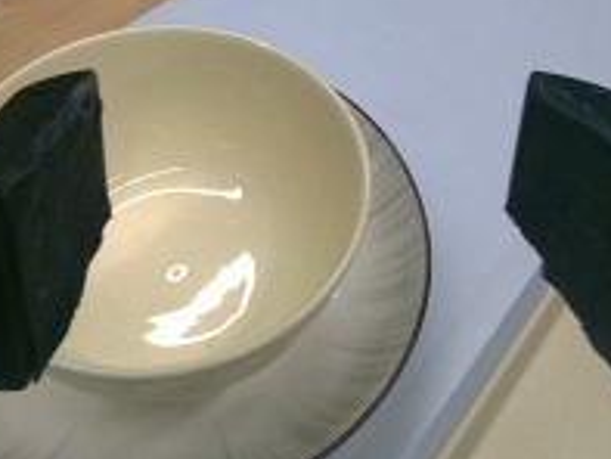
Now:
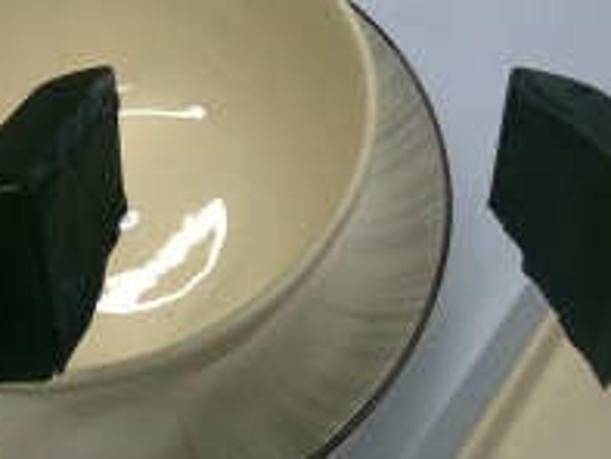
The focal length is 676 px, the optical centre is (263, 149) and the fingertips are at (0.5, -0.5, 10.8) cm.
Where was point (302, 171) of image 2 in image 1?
[315, 234]
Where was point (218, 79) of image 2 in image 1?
[250, 164]
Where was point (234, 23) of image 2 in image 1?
[263, 121]
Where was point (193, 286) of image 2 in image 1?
[229, 325]
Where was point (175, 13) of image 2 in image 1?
[217, 113]
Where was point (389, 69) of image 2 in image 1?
[382, 157]
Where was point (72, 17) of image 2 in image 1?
[138, 115]
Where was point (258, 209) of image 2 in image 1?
[280, 265]
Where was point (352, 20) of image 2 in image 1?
[350, 118]
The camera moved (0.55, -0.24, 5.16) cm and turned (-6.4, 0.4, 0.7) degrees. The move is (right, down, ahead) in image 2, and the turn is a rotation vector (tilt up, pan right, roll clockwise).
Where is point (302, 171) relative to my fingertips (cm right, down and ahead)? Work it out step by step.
In image 1: (315, 234)
Lens distortion: small, but the shift is too small to rely on once the turn is undone
Depth by eye ≈ 17.2 cm
Right of the camera = (x - centre x) · depth / focal length = (302 - 263) · 17.2 / 676 = 1.0 cm
Down from the camera = (y - centre y) · depth / focal length = (171 - 149) · 17.2 / 676 = 0.6 cm
From the fingertips = (right, down, depth) - fingertips = (1.0, 0.6, 17.2) - (0.5, -0.5, 10.8) = (0.5, 1.1, 6.4) cm
Would closing now pinch that exact spot? no
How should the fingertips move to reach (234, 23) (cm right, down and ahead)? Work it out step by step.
In image 1: (263, 121)
Lens distortion: small
Without the rotation = (263, 121) rotated by (6.4, -0.4, -0.7) degrees = (257, 45)
Parallax in x = 257 - 234 = 23 px
Pixels from centre = 257 - 263 = -6 px
Depth = (focal length · move right - pixels from centre · move ahead) / parallax = (676 · 0.55 - (-6) · 5.16) / 23 = (371.8 - (-30.96)) / 23 = 402.76 / 23 = 17.5 cm
Right of the camera = (x - centre x) · depth / focal length = (234 - 263) · 17.5 / 676 = -0.8 cm
Down from the camera = (y - centre y) · depth / focal length = (23 - 149) · 17.5 / 676 = -3.3 cm
From the fingertips = (right, down, depth) - fingertips = (-0.8, -3.3, 17.5) - (0.5, -0.5, 10.8) = (-1.3, -2.8, 6.7) cm
Would closing now pinch that exact spot? no
